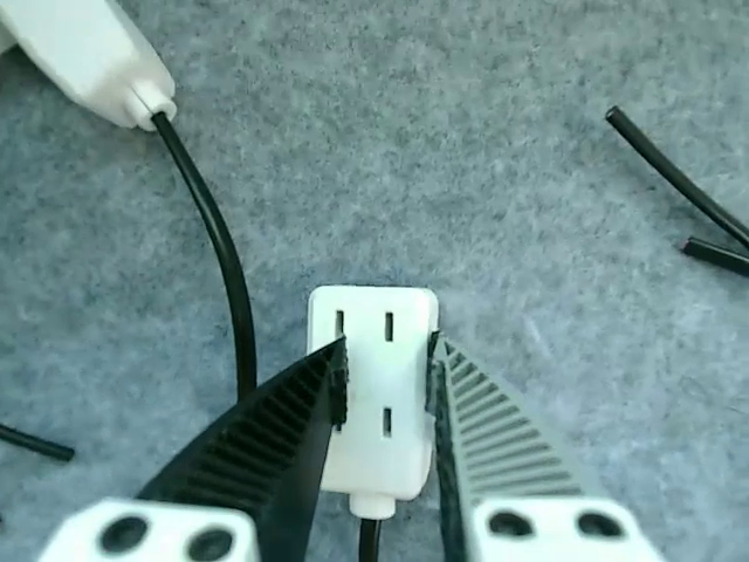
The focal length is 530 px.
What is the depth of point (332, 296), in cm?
12.3
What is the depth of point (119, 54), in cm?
10.4
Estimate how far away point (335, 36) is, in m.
0.130
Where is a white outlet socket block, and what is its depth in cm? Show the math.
Position in the image: (378, 461)
Endpoints: (366, 517), (374, 287)
Span in the image = √((374 - 366)² + (517 - 287)²) = 230 px
Real span ≈ 5.3 cm
Distance = focal length · real span / span in the image = 530 · 5.3 / 230 = 12.2 cm
